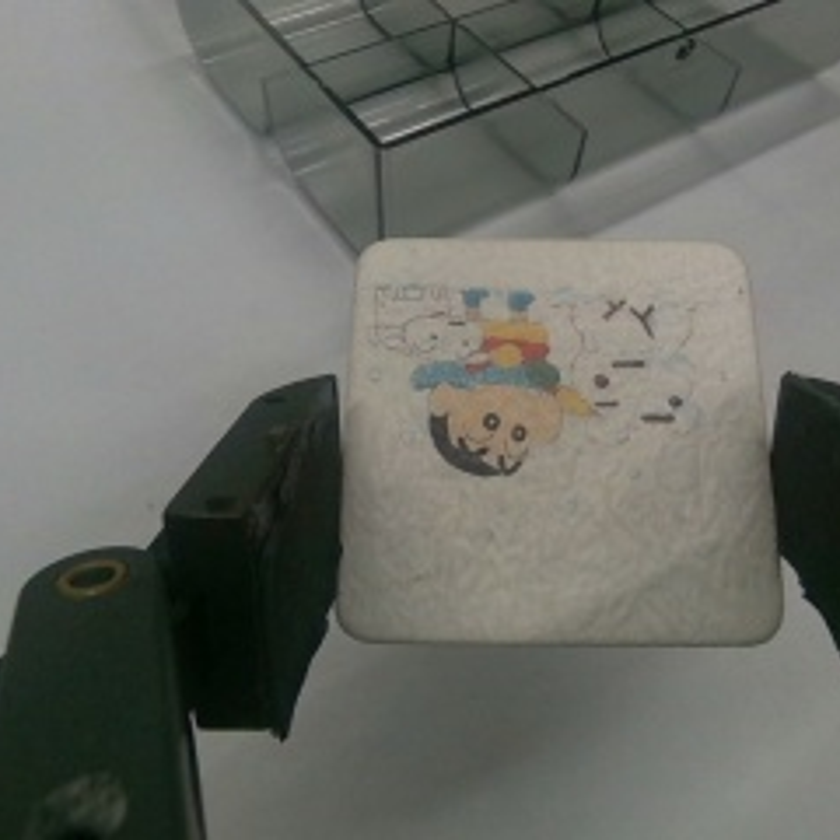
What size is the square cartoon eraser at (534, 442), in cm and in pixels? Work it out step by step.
Actual size ≈ 5.1 cm
Endpoints: (344, 442), (764, 442)
Size in the image = 764 - 344 = 420 px
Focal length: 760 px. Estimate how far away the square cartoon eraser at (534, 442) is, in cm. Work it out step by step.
Depth = focal length · actual size / size in the image = 760 · 5.1 / 420 = 9.2 cm
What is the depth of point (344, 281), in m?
0.198
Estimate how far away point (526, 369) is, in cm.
9.3
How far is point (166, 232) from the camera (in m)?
0.202
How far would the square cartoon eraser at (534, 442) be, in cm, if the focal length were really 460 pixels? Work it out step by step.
Depth = focal length · actual size / size in the image = 460 · 5.1 / 420 = 5.6 cm
